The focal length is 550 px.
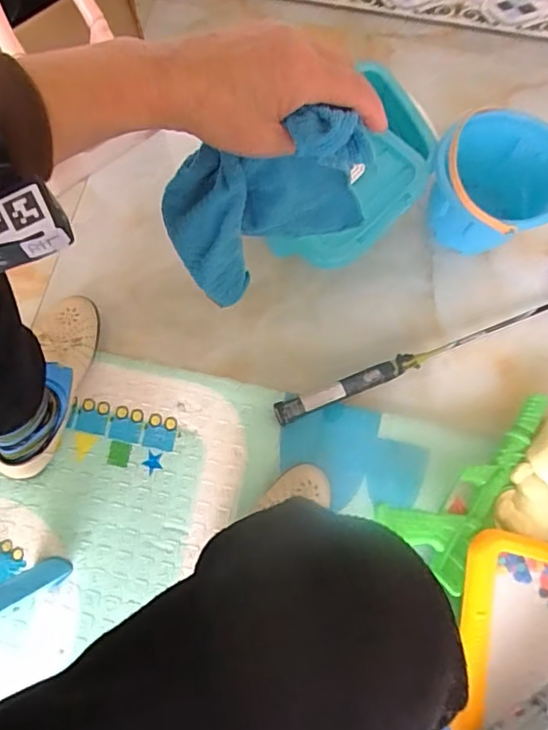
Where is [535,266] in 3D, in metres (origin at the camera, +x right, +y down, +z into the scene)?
(0.363, -0.138, 0.787)

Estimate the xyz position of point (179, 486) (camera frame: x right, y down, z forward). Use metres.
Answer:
(-0.118, 0.150, 0.689)

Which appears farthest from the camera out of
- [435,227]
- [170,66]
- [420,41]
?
[420,41]

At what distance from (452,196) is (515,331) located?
206 millimetres

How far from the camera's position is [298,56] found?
0.290 meters

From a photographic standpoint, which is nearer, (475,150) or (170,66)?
(170,66)

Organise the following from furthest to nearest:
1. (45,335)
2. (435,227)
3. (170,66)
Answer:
(435,227), (45,335), (170,66)

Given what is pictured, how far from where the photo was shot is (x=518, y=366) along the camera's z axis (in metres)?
0.754

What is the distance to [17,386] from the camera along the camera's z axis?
504 mm

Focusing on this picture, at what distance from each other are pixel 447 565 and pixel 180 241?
44.1cm

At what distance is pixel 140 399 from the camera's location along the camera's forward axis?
713 mm

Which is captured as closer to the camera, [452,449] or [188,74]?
[188,74]

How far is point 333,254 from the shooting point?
649mm

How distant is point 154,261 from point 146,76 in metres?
0.498

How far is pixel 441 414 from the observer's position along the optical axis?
2.426 feet

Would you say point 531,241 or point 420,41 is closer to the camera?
point 531,241

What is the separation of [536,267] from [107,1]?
65.1cm

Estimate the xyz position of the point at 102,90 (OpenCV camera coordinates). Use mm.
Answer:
(-91, -145, 280)

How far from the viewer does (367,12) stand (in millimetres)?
914

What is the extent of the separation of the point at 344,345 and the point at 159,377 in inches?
9.97

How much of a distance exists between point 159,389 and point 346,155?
0.460 m

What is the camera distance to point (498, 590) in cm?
58.3

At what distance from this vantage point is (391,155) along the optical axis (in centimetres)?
67.5
